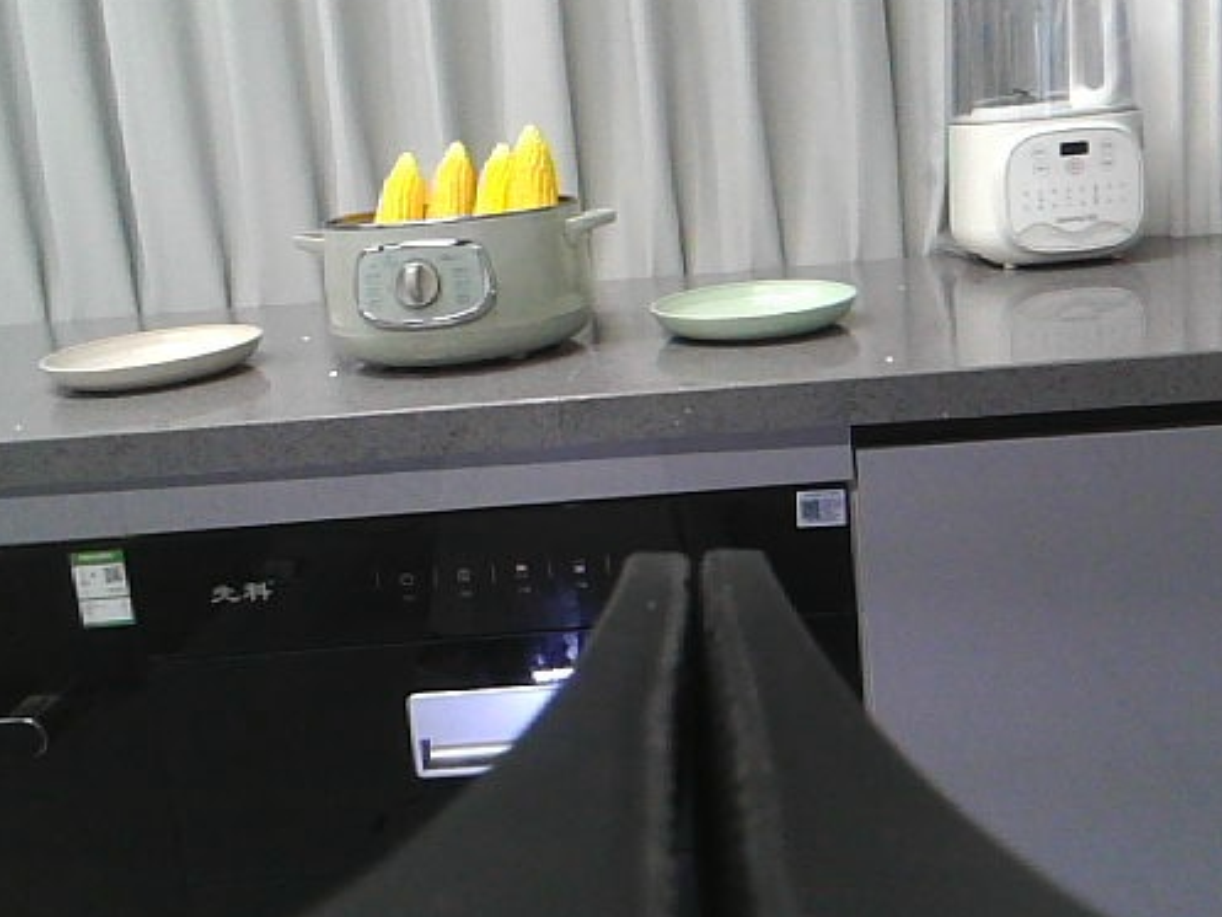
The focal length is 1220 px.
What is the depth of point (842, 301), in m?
1.105
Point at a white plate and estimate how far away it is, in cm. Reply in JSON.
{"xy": [99, 369], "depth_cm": 109.4}
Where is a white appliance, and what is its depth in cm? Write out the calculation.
Pixel: (1046, 180)
Edge pixels: (952, 95), (1132, 95)
Span in pixels = 1132 - 952 = 180 px
True span ≈ 21.3 cm
Distance from the camera = focal length × true span / span in pixels = 1220 × 21.3 / 180 = 144.4 cm
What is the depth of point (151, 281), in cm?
160.5
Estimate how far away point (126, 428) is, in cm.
98.7
